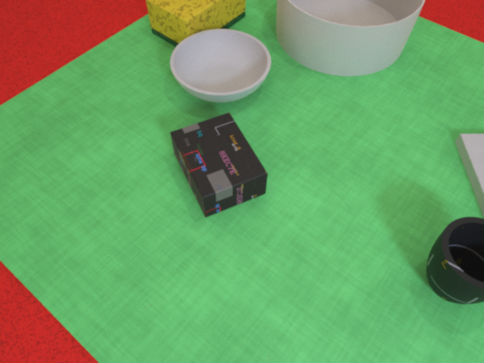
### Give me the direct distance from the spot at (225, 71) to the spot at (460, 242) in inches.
roughly 9.7 in

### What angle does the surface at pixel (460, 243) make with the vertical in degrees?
roughly 10 deg

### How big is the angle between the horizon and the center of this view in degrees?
roughly 55 deg

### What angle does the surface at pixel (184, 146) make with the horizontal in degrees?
roughly 0 deg

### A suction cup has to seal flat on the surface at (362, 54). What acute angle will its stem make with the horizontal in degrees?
roughly 3 deg

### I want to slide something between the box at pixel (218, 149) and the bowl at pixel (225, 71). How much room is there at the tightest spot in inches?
roughly 0.8 in

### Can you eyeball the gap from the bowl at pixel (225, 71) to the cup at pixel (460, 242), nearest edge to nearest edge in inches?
roughly 7.2 in

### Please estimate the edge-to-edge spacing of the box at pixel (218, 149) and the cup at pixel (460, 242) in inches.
roughly 4.7 in

